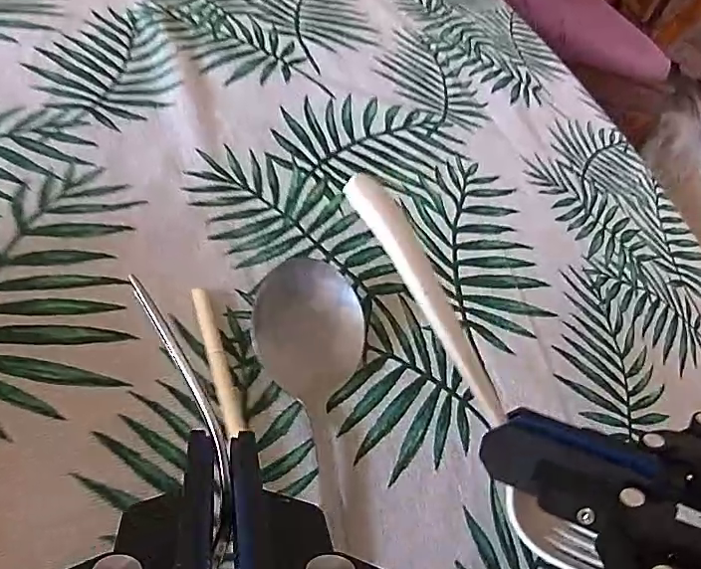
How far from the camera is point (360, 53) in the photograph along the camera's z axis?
0.37m

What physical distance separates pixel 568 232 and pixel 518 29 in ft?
0.85

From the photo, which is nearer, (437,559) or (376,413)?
(437,559)

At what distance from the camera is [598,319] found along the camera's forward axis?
0.30 m

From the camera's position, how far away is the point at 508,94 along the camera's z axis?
411 millimetres

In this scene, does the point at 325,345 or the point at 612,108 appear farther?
the point at 612,108

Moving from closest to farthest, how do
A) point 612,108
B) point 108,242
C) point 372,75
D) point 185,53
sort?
point 108,242 < point 185,53 < point 372,75 < point 612,108

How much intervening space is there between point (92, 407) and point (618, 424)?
0.759ft

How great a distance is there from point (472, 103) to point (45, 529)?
34.1cm

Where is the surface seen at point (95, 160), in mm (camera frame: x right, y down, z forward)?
(-106, -53, 238)

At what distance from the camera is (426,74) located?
1.266ft

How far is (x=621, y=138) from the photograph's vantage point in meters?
0.45

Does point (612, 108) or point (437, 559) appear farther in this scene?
point (612, 108)

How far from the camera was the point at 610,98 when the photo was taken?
3.303ft

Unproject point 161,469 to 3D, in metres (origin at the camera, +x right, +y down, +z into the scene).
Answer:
(-0.057, 0.058, 0.178)

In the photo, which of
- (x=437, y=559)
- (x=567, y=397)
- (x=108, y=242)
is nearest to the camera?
(x=437, y=559)

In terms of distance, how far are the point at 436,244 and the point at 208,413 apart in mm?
141

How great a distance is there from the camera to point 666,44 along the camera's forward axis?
3.580 ft

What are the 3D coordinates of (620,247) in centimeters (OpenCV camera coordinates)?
(17.0, -2.3, 35.5)

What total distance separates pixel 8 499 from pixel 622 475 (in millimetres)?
175

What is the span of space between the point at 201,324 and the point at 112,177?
7.9 cm

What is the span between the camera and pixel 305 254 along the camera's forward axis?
251 millimetres

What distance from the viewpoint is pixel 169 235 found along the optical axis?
0.755 feet
